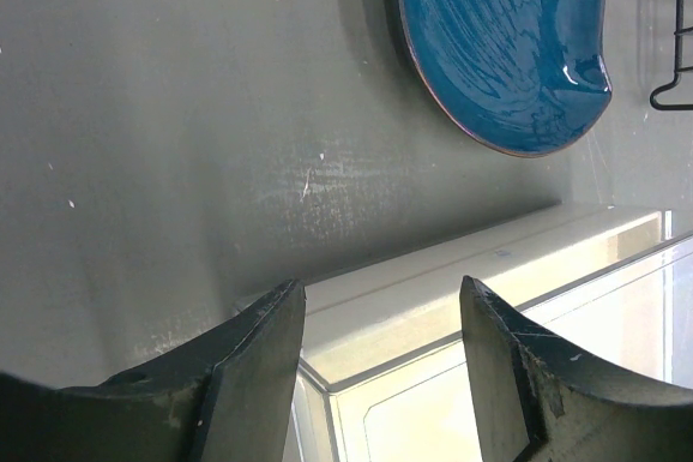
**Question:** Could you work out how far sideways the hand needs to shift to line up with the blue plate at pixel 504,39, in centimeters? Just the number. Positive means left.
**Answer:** -6.8

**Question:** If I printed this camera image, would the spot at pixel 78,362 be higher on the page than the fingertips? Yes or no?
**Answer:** No.

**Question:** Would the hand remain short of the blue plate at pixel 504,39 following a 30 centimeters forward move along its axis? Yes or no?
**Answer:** No.

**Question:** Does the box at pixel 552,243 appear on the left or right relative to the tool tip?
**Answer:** right

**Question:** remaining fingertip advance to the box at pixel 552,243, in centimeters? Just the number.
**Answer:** 7.9

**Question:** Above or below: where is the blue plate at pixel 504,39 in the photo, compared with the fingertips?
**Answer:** Above.

